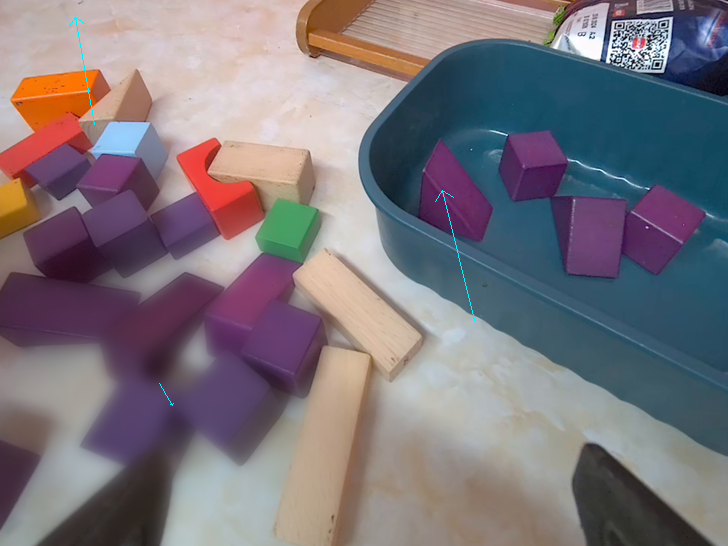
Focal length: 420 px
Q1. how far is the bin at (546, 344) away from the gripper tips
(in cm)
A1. 13.4 centimetres

